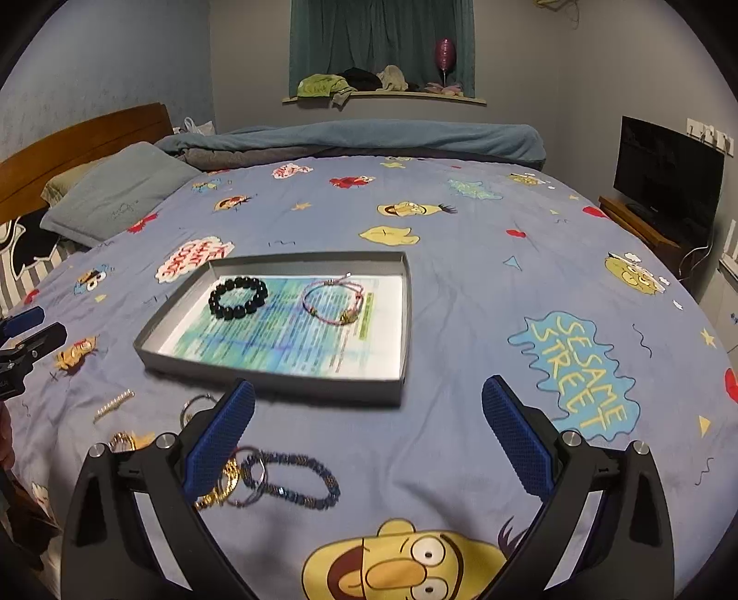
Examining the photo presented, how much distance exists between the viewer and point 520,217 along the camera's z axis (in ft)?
1.69

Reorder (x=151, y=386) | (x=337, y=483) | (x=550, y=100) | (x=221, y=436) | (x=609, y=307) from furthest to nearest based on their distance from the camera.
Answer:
(x=550, y=100)
(x=609, y=307)
(x=151, y=386)
(x=337, y=483)
(x=221, y=436)

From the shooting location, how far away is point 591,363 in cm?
22.1

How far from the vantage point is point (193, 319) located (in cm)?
32.1

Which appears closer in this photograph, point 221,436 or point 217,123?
point 221,436

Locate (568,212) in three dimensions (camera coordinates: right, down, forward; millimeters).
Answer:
(503, -222, 547)

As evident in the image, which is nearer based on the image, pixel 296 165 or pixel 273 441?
pixel 273 441

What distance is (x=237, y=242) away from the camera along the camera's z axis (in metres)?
0.49

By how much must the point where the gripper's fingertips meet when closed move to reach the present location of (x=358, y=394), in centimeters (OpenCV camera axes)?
(-0.7, 3.4, 8.0)

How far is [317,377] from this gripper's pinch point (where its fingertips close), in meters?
0.08

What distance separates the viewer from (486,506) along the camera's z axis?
0.14 metres

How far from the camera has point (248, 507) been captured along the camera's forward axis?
0.483ft

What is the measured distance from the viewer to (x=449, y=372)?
0.777ft

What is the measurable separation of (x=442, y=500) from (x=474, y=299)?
8.87 inches

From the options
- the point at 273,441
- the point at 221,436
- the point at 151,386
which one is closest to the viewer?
the point at 221,436

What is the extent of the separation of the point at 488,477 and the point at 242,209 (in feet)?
2.35

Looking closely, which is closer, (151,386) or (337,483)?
(337,483)

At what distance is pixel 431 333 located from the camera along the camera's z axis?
27.6 centimetres

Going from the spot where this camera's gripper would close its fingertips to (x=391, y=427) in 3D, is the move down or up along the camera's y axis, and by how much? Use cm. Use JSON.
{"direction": "down", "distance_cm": 5.8}

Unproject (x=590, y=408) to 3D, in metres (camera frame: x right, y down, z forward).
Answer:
(0.205, 0.097, 0.184)

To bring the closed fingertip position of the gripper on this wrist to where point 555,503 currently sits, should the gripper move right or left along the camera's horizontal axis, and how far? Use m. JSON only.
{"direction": "right", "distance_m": 0.042}

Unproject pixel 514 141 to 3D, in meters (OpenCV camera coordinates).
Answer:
(0.612, -0.661, 0.915)

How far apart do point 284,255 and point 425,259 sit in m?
0.19

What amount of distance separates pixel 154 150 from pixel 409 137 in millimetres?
1168

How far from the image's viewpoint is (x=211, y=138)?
106.0cm

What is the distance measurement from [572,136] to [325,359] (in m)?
2.37

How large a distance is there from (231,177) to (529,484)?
113.9 cm
